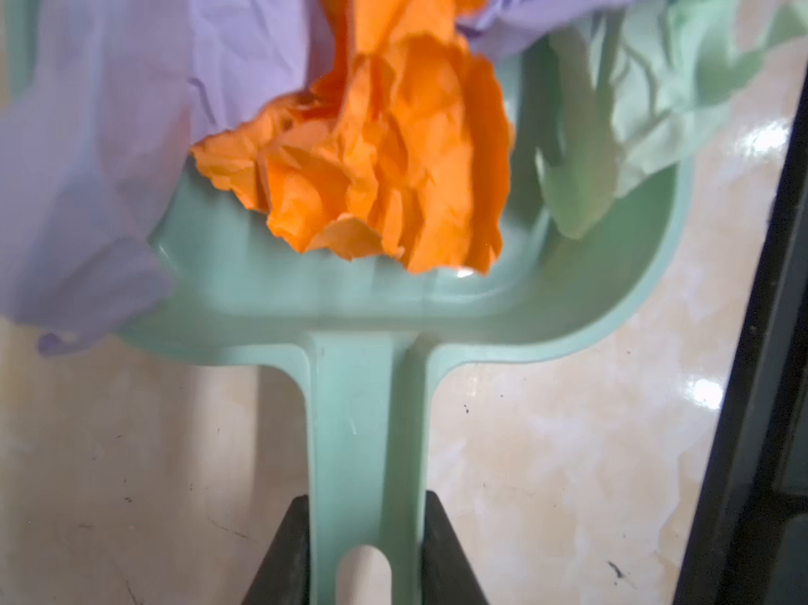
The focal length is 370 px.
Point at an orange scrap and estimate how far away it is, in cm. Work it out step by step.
Position in the image: (372, 159)
Edges: (210, 136), (511, 136)
Apparent size = 511 - 210 = 301 px
Actual size: about 6.3 cm
Depth = focal length * actual size / apparent size = 370 * 6.3 / 301 = 7.7 cm
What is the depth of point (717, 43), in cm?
6.5
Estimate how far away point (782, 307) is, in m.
0.12
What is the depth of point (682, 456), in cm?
12.2
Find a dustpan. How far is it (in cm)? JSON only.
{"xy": [387, 356], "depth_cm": 8.0}
